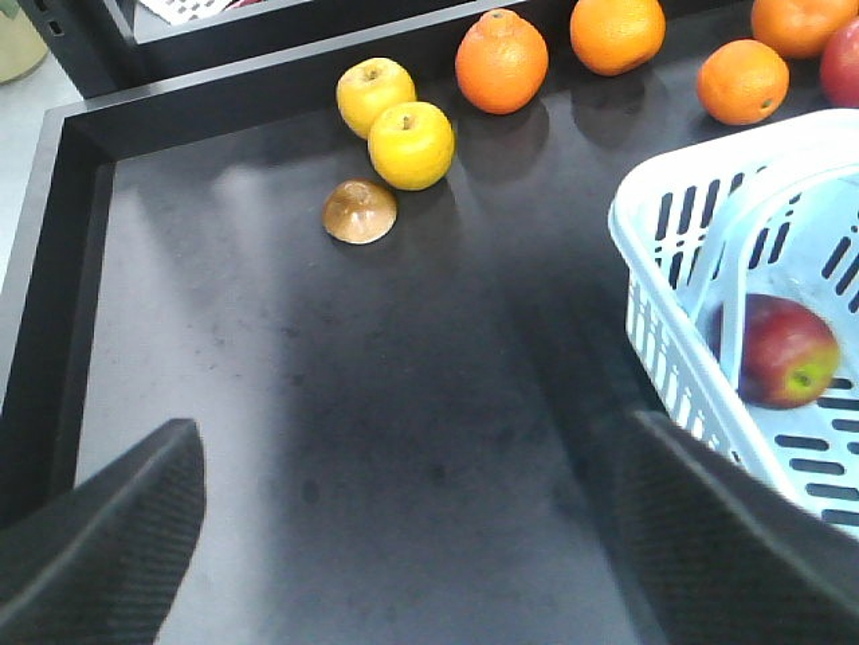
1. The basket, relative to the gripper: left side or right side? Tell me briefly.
For the basket, it's right.
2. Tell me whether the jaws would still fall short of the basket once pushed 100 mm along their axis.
Yes
